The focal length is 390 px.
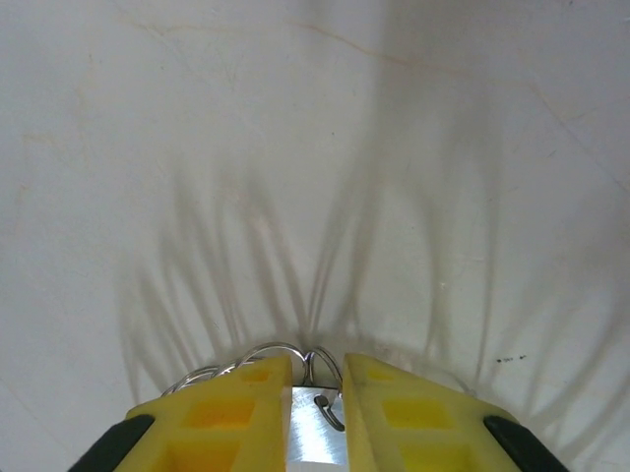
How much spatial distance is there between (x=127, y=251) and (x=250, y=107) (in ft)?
0.21

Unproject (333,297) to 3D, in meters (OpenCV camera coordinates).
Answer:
(0.006, 0.017, 0.107)

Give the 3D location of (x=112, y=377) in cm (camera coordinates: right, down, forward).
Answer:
(-7.6, 5.4, 14.6)

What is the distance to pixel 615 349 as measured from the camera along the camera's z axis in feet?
0.29

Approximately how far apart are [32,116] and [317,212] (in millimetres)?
99

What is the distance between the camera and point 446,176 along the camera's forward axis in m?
0.09

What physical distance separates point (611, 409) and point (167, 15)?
148mm

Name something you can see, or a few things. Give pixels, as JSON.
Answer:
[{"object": "keyring", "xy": [317, 423]}]

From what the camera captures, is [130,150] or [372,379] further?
[130,150]

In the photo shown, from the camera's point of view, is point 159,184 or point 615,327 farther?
point 159,184

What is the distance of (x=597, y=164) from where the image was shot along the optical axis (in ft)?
0.26

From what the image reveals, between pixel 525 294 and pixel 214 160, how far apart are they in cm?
8.6

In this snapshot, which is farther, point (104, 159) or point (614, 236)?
point (104, 159)

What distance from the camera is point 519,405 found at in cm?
9.9

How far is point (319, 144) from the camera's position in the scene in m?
0.10

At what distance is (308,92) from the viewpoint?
0.09 metres

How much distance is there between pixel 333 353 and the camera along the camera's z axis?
4.41 inches

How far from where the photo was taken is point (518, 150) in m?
0.08
